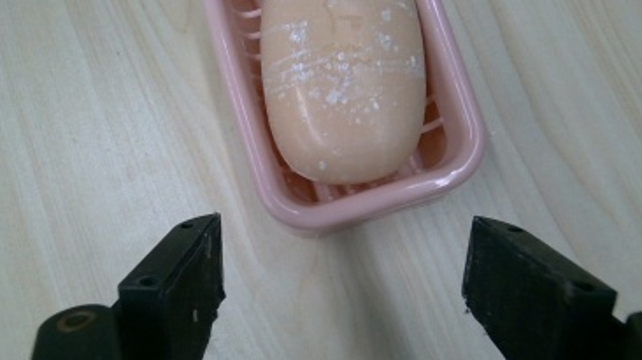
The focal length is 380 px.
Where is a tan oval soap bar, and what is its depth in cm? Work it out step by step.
Pixel: (341, 46)
Edge pixels: (265, 92), (425, 92)
Apparent size = 425 - 265 = 160 px
True size: about 5.5 cm
Depth = focal length * true size / apparent size = 380 * 5.5 / 160 = 13.1 cm
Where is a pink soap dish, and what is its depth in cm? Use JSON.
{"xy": [316, 206], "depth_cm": 13.5}
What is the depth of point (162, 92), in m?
0.175
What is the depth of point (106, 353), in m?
0.057
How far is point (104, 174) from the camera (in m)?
0.173
